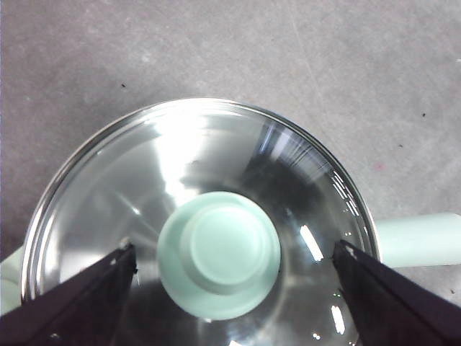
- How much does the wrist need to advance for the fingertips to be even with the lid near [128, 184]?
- About 41 millimeters.
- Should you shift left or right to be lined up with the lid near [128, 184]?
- Left.
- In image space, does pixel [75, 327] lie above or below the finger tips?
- Below.
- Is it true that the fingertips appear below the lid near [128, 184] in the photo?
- Yes.
